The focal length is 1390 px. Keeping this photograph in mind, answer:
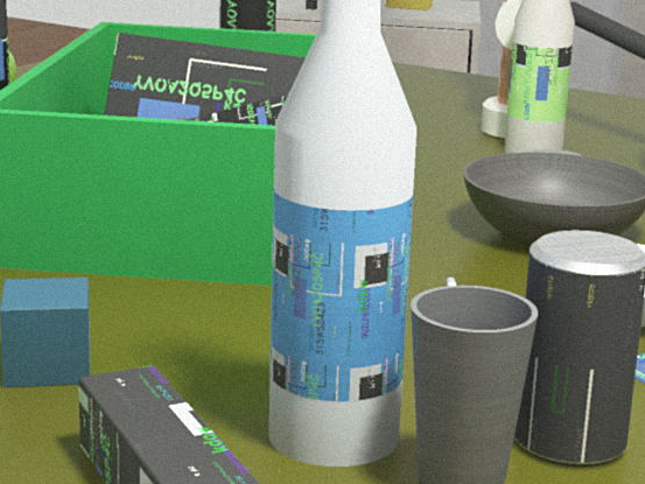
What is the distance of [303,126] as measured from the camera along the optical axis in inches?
28.31

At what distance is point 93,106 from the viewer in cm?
132.5

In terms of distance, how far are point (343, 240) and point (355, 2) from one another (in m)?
0.123

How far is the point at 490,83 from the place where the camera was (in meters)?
1.740

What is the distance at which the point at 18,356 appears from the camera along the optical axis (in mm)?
851

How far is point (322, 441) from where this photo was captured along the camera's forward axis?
0.767 meters

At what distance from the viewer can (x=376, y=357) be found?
2.482 ft

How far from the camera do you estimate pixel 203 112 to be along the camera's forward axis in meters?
1.191

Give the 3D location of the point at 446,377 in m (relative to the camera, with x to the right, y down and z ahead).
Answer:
(0.063, 0.069, 0.705)

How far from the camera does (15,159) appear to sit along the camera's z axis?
3.364 feet

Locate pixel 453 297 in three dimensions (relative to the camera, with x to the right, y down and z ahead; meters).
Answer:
(0.071, 0.030, 0.750)

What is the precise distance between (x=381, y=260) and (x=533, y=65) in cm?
68.4

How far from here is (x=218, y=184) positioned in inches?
40.01

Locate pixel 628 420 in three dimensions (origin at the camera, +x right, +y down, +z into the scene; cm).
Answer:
(17.4, 10.2, 78.3)
